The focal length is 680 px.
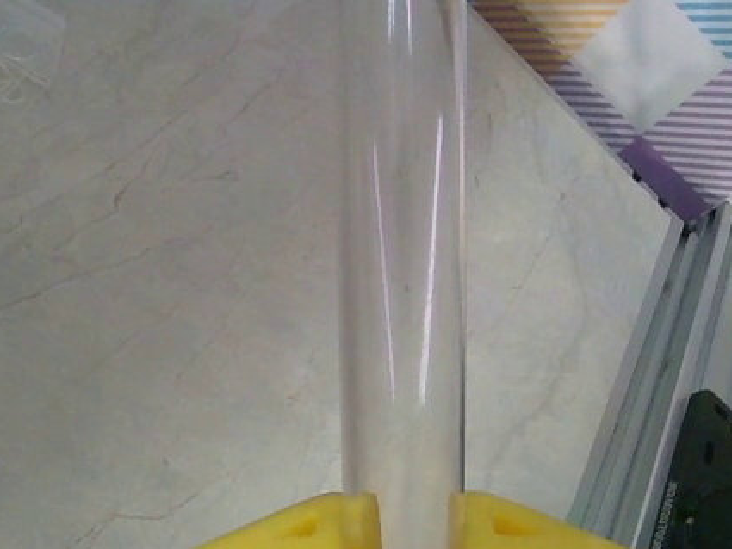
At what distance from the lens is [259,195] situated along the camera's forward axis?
312 millimetres

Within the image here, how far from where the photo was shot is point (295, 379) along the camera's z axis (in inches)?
10.95

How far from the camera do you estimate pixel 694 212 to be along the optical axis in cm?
55.4

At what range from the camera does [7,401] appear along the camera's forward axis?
0.22 m

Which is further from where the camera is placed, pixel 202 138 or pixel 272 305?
pixel 202 138

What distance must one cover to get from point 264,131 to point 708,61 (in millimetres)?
361

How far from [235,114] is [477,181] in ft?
0.48

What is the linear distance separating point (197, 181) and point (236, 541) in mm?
240

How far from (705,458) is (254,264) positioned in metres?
0.28

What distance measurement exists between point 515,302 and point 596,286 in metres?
0.07

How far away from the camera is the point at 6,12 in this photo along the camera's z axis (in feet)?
0.82

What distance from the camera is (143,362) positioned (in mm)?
251

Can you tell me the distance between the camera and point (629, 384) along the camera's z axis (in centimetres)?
38.7

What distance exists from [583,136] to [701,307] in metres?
0.15

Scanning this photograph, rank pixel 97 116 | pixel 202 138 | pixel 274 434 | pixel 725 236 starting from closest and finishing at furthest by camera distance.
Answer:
1. pixel 274 434
2. pixel 97 116
3. pixel 202 138
4. pixel 725 236

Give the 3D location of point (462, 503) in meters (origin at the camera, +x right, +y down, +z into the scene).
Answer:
(0.012, 0.029, 0.085)

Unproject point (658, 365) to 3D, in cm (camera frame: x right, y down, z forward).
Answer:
(18.3, 5.7, 41.2)

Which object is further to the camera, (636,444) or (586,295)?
(586,295)

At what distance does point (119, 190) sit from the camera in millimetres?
278

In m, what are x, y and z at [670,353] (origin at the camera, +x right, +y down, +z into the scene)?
(0.195, 0.051, 0.422)

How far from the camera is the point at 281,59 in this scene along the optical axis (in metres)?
0.36

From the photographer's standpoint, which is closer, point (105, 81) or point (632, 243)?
point (105, 81)

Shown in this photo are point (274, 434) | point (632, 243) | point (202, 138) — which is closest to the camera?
point (274, 434)
